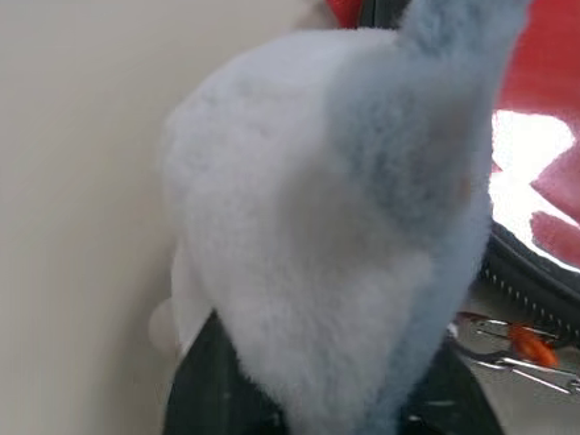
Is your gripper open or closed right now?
My dark fingertips are apart, so it looks at least partly open, with the plush object between or in front of them.
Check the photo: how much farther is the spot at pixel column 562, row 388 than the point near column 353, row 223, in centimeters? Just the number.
7.0
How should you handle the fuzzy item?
Grip it gently; it's soft.
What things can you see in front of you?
I can see a fluffy white and grey plush object, a shiny red item with a black zipper edge, and some metal clips with an orange piece, all on a pale surface.
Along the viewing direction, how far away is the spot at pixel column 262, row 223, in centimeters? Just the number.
6.3
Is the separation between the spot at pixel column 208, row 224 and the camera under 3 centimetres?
No
